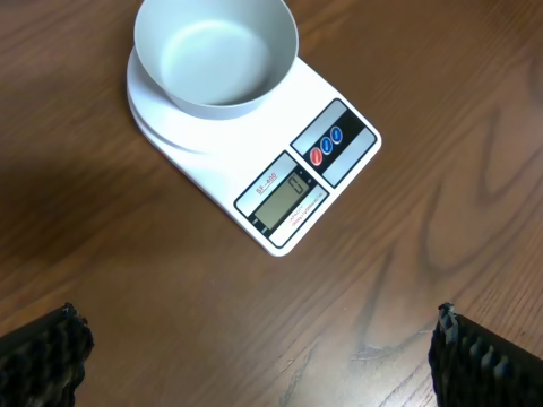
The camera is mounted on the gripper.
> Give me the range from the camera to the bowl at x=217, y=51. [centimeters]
31.6 cm
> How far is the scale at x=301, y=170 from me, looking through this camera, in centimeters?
32.2 cm
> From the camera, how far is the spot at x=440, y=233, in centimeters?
34.7 cm
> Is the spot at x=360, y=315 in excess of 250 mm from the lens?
yes
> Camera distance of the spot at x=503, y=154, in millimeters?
379 mm
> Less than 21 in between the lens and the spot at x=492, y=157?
yes
